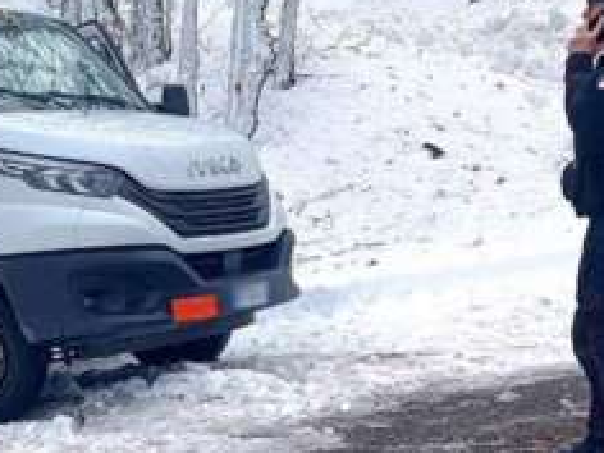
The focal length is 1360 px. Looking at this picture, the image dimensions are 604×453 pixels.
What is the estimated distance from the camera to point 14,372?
7222mm

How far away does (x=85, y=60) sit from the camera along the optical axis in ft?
28.5

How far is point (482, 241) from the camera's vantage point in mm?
11695

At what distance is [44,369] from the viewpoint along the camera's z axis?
7.31 m

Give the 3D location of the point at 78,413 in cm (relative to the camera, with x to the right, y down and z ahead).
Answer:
(-121, 101, 750)

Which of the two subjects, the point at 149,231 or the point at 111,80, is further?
the point at 111,80

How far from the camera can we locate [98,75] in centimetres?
864

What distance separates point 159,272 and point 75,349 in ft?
1.96

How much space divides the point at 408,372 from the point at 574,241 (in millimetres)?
3349

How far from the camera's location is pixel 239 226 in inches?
301

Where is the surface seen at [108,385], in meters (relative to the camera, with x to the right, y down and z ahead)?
(-1.13, 0.93, 8.09)

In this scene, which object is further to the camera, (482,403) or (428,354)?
(428,354)

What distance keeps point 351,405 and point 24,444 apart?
1714 millimetres

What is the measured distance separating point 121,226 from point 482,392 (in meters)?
2.14

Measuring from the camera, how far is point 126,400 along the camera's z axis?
7.72m

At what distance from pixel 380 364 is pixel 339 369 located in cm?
26

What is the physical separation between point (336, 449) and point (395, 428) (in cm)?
43

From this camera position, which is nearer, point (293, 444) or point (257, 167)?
point (293, 444)

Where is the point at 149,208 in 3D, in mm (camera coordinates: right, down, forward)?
(-795, -95, 7174)

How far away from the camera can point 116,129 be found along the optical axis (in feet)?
24.7

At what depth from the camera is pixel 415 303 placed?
9799mm
